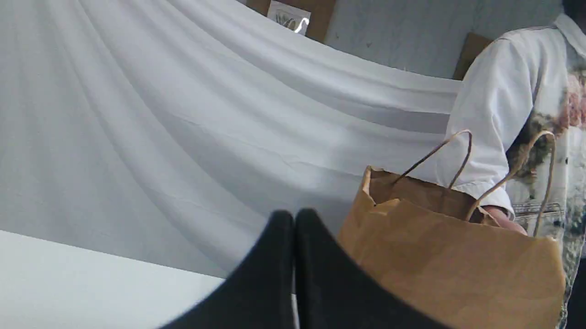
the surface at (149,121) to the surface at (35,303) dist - 79 centimeters
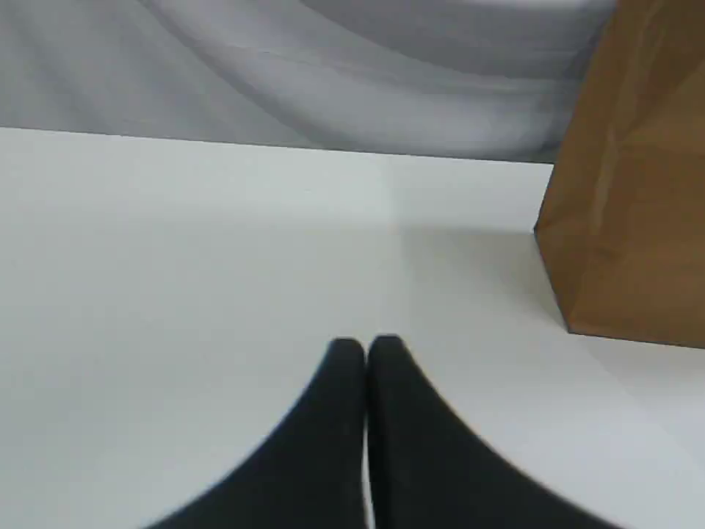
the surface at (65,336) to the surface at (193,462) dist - 13 centimeters
